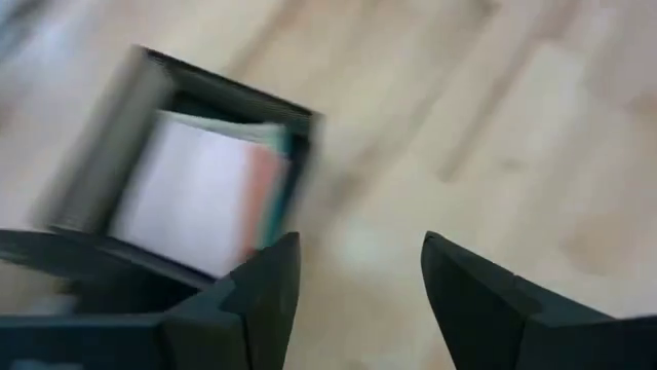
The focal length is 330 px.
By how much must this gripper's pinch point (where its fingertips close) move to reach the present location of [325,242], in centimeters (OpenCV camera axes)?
(-1.4, 1.5, 10.4)

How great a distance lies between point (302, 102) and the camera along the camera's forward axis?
0.230 metres

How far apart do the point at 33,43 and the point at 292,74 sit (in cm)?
17.5

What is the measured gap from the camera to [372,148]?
0.228 m

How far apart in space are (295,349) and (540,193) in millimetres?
195

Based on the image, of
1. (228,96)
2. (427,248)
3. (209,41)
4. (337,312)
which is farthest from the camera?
(209,41)

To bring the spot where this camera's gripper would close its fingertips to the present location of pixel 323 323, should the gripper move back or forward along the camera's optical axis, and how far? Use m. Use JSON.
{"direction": "forward", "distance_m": 0.094}

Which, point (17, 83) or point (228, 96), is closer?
point (228, 96)

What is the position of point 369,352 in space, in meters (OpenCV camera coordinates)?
(0.023, 0.100, 0.202)

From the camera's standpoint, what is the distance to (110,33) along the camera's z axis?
0.751 feet

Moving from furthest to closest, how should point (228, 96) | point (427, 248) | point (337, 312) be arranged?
point (337, 312) > point (228, 96) > point (427, 248)

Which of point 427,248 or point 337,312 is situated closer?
point 427,248

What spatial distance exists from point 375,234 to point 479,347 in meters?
0.145

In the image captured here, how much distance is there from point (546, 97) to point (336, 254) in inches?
7.72

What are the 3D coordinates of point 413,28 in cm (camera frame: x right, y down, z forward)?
(6.2, -12.1, 24.9)

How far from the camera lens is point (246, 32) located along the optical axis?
9.35 inches

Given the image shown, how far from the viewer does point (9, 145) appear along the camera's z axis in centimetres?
20.9

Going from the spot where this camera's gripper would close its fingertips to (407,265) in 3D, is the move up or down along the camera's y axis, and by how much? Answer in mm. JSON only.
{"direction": "down", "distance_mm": 31}

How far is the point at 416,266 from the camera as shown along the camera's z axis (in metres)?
0.214

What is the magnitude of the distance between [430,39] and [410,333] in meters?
0.208

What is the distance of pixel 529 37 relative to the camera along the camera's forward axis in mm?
256

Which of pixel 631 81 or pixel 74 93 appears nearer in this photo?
pixel 74 93

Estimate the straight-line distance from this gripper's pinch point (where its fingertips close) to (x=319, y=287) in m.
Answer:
0.108

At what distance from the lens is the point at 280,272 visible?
0.255 ft

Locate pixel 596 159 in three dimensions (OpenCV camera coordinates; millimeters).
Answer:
(194, -21, 240)

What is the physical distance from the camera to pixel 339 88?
0.770ft

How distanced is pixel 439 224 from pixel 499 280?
155 millimetres
